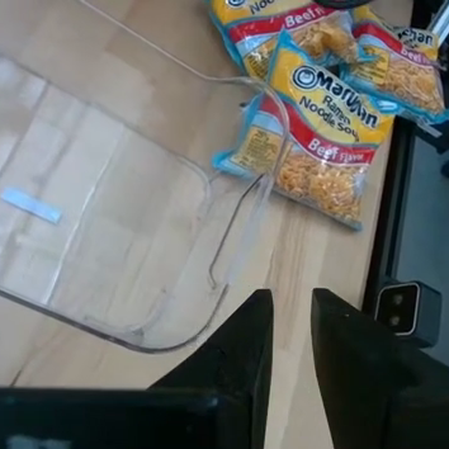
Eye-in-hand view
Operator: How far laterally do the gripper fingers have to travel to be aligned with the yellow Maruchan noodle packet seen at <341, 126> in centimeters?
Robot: Right 6.4cm
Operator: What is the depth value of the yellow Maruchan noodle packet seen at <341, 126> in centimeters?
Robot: 33.8cm
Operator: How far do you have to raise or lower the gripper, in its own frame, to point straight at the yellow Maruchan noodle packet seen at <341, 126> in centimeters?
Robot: Up 2.2cm
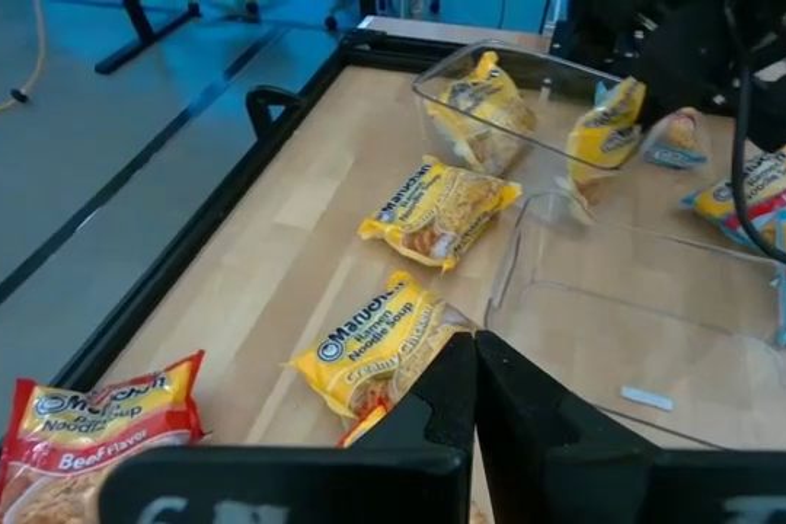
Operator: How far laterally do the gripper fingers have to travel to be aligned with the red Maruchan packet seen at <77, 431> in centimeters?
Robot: Left 25.0cm
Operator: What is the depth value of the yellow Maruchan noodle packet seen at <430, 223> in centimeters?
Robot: 45.8cm
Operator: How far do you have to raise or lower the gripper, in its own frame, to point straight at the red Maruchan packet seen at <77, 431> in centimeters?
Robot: Down 16.0cm
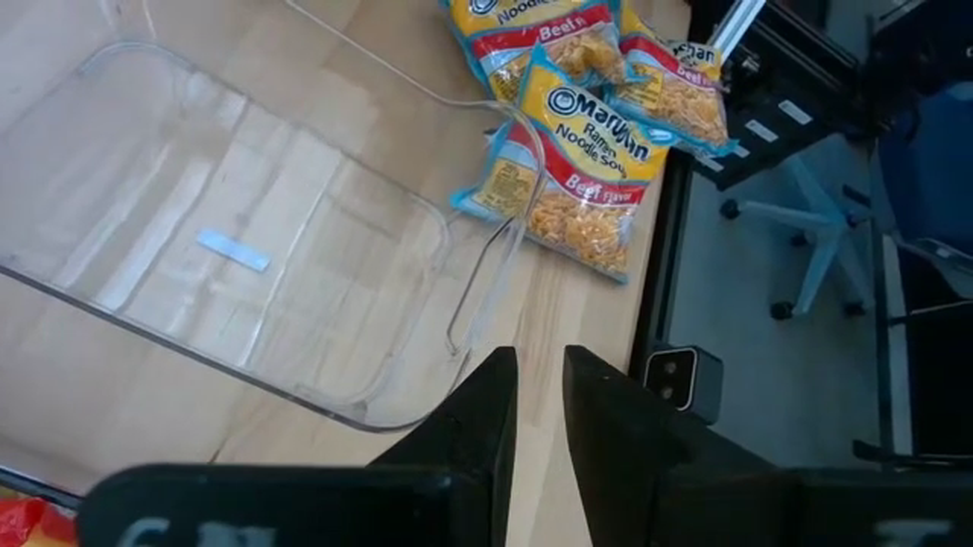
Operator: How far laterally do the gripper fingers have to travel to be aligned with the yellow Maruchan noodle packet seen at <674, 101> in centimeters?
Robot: Right 14.3cm
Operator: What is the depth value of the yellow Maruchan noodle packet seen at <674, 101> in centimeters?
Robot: 41.1cm
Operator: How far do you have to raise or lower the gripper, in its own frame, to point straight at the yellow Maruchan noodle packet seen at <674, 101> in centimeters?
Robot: Up 5.5cm
